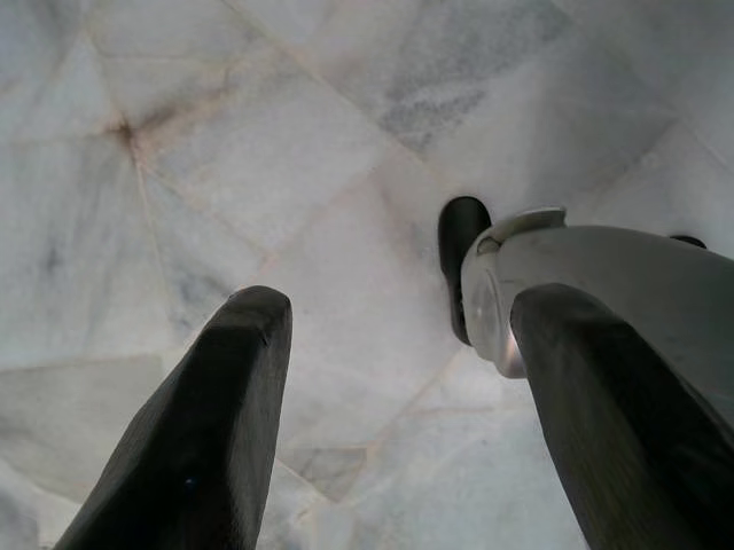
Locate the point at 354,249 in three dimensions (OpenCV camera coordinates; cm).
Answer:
(-2.6, -3.6, 62.7)

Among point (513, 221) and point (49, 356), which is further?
point (49, 356)

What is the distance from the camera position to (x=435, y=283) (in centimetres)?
62.9

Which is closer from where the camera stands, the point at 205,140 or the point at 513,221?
the point at 513,221

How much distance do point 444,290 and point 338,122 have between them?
0.865 feet

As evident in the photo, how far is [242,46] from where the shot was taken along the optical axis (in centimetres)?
59.8

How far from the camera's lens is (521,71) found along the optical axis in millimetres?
578

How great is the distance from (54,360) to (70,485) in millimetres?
202

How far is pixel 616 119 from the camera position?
0.583 metres

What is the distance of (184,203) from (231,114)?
138 mm

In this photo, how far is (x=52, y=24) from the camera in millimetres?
610

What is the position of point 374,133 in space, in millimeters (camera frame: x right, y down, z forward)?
(0, -186, 602)

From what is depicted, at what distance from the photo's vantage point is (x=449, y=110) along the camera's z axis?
59.0 centimetres

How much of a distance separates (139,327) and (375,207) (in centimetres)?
38.0

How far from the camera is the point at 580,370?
0.237ft

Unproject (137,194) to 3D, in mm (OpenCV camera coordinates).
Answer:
(-329, -114, 637)

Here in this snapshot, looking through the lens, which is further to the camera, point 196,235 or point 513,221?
point 196,235

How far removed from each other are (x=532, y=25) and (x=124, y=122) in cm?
54.8

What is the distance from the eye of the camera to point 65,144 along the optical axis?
0.634 meters

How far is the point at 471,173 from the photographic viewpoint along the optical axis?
1.974 ft

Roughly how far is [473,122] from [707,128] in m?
0.292
